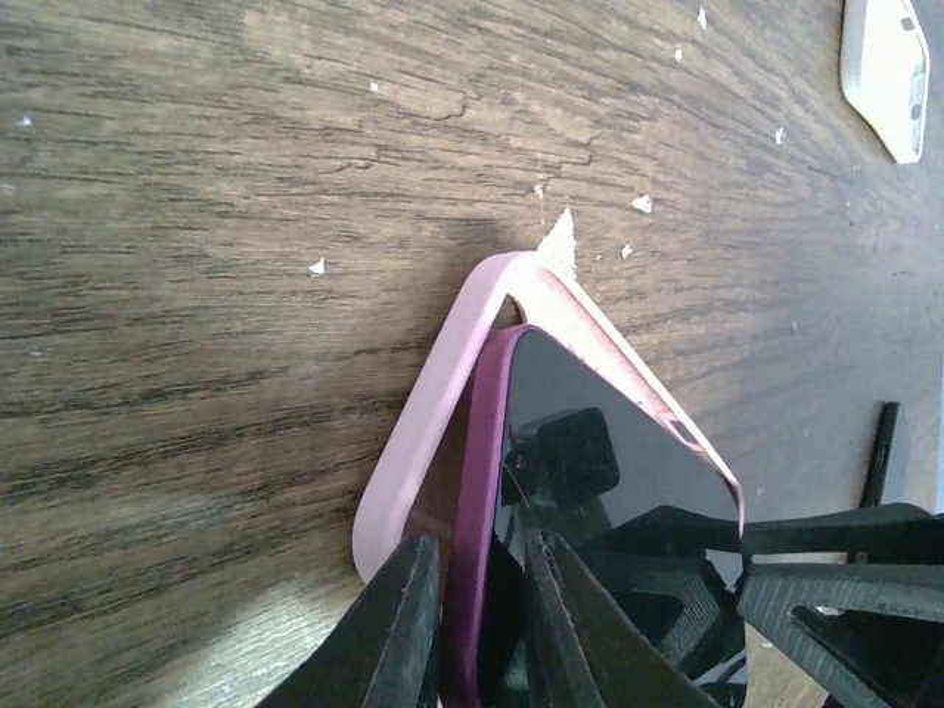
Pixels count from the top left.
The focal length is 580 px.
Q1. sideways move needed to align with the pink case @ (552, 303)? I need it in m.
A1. 0.017 metres to the right

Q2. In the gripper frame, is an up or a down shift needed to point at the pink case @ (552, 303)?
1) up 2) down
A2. 1

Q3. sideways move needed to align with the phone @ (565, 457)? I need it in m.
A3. 0.017 metres to the right

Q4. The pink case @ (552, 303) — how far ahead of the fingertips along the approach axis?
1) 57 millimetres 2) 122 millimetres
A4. 1

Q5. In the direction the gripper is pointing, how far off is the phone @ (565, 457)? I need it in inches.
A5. 1.0 inches

